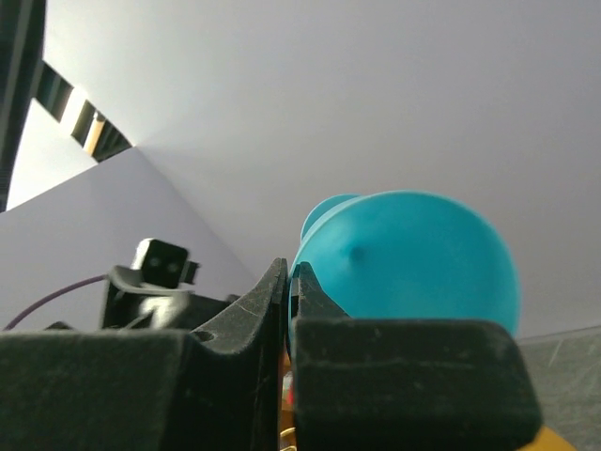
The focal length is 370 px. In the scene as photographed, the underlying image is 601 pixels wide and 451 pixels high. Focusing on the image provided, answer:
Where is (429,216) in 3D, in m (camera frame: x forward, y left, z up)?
(0.155, -0.051, 0.003)

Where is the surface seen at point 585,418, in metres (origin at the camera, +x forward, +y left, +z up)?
(0.523, -0.398, -0.280)

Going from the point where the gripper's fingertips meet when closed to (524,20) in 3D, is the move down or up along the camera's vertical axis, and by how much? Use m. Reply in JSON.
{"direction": "up", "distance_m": 0.279}

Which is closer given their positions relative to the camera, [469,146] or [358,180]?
[469,146]

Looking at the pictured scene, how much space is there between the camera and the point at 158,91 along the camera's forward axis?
866 mm

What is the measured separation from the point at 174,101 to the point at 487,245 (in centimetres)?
86.0

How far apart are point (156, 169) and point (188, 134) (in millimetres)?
201

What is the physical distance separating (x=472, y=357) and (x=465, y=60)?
1.961ft

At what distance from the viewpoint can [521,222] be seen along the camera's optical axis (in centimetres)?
62.1

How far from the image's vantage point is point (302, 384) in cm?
3.1

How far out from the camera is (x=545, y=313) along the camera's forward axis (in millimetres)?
690

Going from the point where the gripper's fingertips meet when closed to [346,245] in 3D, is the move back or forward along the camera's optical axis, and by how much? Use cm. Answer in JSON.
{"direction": "forward", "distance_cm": 2.3}

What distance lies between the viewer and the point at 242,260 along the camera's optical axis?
106.8cm

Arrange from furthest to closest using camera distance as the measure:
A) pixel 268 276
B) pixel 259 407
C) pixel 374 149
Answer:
pixel 374 149 → pixel 268 276 → pixel 259 407

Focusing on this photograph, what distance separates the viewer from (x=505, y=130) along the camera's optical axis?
21.90 inches

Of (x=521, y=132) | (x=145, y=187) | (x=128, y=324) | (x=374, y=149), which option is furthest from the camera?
(x=145, y=187)

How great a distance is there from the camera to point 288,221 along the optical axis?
2.941 ft

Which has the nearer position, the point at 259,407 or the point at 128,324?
the point at 259,407

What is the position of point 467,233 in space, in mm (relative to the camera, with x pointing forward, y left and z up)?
(151, -65, -4)

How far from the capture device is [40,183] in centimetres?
127.6

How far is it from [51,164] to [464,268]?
1381 millimetres

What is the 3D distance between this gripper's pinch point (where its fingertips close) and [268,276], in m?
0.03

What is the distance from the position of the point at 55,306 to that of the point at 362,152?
71.6 cm

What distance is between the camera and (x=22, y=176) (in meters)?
1.32

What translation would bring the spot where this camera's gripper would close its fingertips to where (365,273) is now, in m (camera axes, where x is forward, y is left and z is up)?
(0.023, -0.030, -0.007)

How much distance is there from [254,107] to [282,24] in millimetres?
177

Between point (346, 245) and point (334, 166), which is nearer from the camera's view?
point (346, 245)
